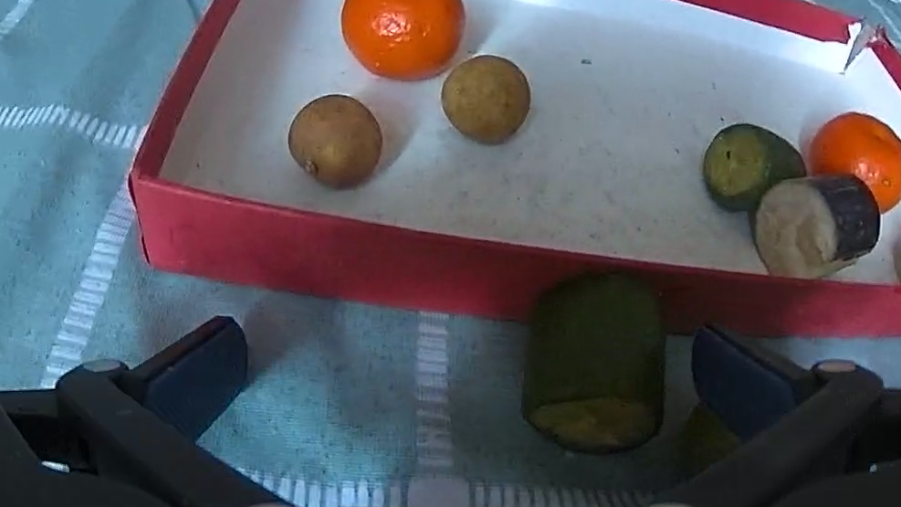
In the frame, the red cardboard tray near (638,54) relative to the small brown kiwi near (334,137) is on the right.
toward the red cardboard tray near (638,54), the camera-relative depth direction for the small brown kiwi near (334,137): farther
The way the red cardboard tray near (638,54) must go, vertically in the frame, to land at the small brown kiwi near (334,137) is down.
